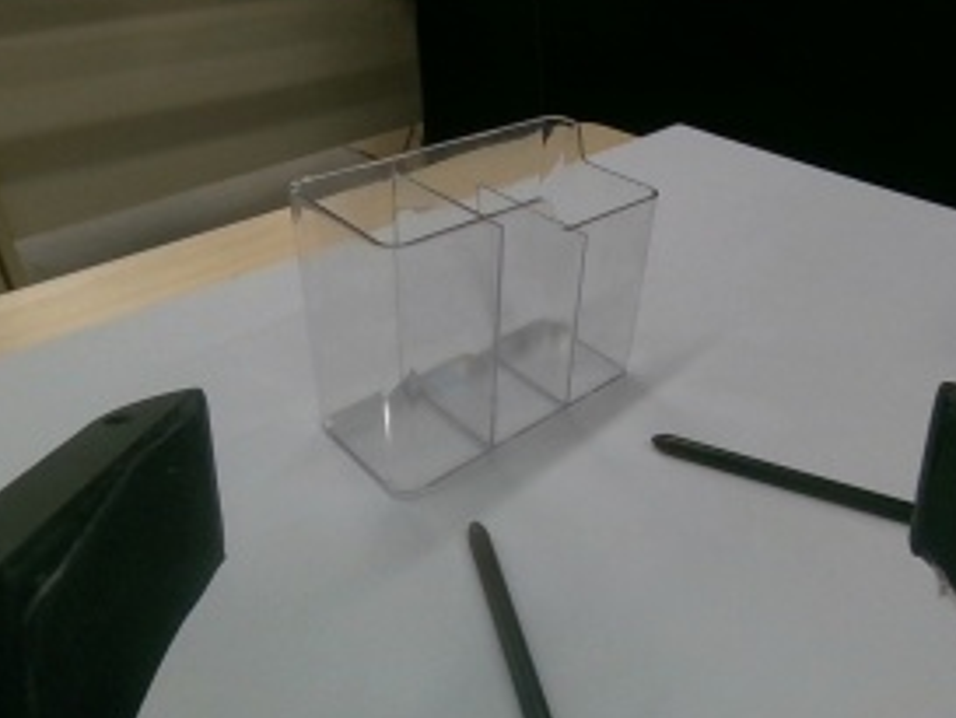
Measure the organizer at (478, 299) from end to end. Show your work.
Actual span ~ 13.1 cm
Opposite edges: (315, 346), (644, 264)
Span in the image = sqrt((644 - 315)**2 + (346 - 264)**2) = 339 px
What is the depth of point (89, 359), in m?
0.334
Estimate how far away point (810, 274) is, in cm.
42.1
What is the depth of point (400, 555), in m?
0.252
